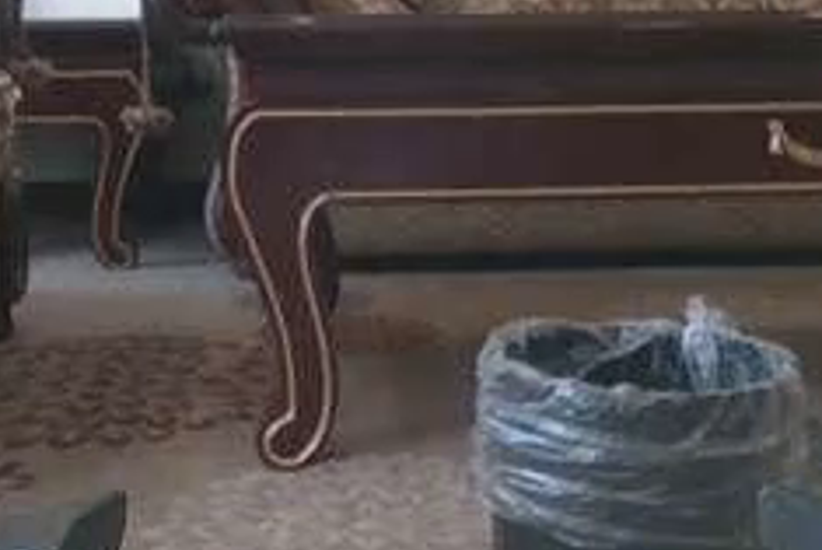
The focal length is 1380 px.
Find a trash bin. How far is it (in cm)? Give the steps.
Pixel: (631, 443)
Opposite edges: (477, 472), (795, 463)
Span in pixels = √((795 − 477)² + (472 − 463)²) = 318 px
Actual span ≈ 21.5 cm
Distance = focal length × actual span / span in pixels = 1380 × 21.5 / 318 = 93.3 cm
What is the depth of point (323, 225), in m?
1.548
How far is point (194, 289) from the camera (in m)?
2.600
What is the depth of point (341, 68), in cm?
151.0
